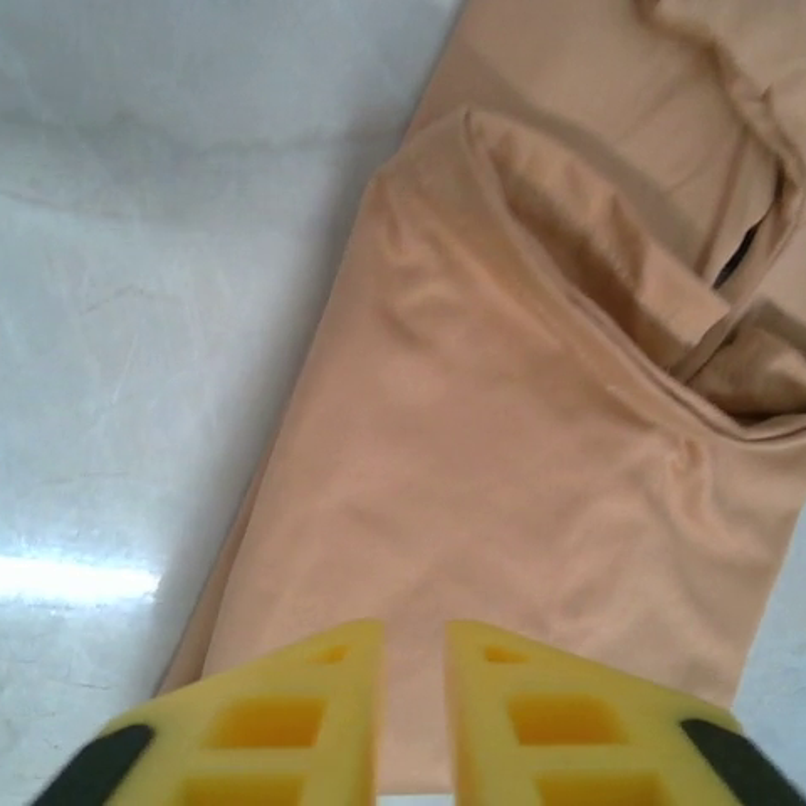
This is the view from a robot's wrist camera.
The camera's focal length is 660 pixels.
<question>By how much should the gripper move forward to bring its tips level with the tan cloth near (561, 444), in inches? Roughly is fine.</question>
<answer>4</answer>
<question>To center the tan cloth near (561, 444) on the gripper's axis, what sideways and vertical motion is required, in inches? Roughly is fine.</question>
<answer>2 to the right; 1 down</answer>
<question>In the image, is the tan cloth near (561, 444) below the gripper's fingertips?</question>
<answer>no</answer>
